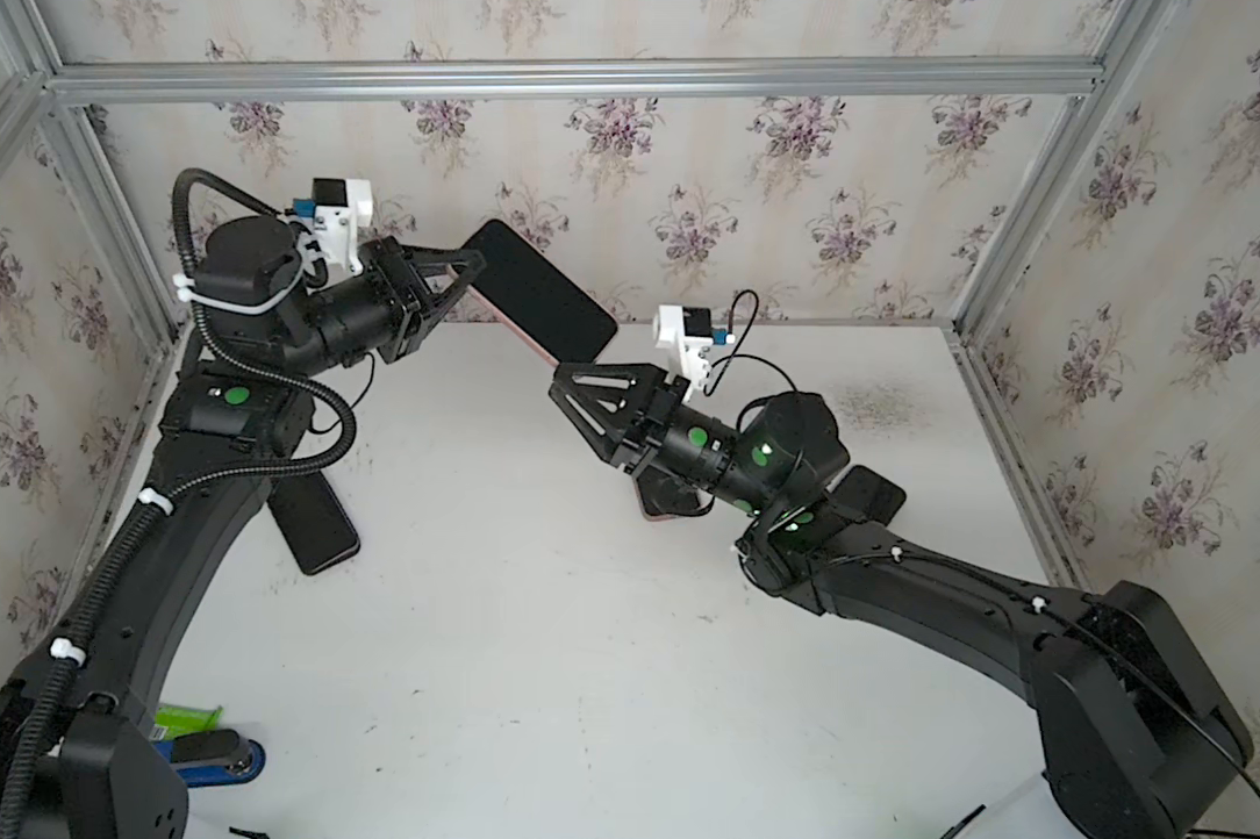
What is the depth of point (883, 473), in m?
1.08
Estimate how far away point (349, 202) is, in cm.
67.5
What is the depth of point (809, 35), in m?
0.99
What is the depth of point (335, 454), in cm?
55.3
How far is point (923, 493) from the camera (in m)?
1.07
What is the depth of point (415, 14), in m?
0.98
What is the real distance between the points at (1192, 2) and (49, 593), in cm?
141.3
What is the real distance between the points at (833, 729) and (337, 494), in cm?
61.7
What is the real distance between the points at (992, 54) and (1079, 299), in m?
0.32
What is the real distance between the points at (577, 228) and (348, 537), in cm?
52.8
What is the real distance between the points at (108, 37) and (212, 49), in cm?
11.6
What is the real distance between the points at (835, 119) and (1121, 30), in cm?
30.9
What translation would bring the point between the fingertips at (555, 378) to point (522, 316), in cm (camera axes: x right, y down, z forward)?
-2.7, -5.0, -0.9
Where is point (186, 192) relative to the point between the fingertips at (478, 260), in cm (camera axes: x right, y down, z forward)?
-18.1, -2.0, -14.8
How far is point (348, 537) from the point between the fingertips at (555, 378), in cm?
40.5
